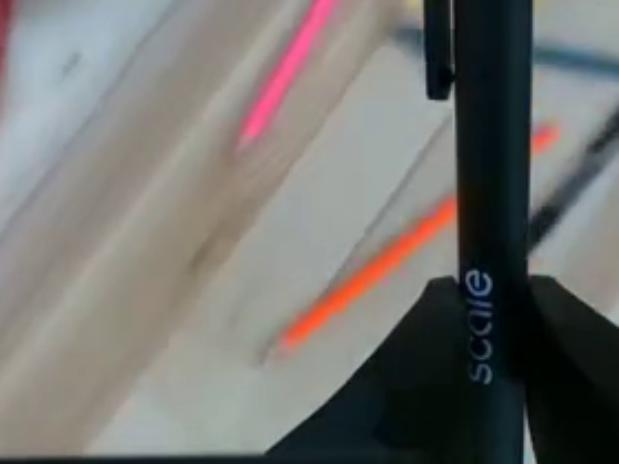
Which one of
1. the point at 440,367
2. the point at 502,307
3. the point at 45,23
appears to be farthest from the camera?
the point at 45,23

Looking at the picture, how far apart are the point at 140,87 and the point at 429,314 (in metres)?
0.238

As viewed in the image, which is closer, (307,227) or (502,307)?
(502,307)

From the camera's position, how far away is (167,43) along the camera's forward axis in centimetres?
30.3

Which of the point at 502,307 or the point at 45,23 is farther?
the point at 45,23

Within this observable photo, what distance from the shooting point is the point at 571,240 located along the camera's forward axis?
0.348 metres

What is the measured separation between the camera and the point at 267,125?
1.032 ft

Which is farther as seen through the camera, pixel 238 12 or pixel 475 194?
pixel 238 12

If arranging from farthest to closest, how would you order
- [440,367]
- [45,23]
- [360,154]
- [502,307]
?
[360,154] > [45,23] > [502,307] > [440,367]

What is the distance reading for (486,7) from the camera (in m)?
0.083

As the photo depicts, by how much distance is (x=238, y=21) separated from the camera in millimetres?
306

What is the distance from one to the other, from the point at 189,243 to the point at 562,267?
0.592 feet

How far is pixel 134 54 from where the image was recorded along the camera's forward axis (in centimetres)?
30.2

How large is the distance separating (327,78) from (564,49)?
0.119 meters

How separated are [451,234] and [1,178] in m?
0.190

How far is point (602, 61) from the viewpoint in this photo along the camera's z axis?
33.8 centimetres

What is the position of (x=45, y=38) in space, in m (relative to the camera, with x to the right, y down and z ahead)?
(-0.101, -0.076, 0.295)

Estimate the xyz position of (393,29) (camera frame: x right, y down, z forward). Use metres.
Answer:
(0.038, -0.091, 0.318)

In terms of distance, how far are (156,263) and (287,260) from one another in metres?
0.055

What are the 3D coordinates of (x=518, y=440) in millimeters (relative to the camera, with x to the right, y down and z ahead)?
(30, 30, 101)

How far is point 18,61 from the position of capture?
0.295 meters

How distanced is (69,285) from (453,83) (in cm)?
25.0

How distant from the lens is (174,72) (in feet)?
1.001
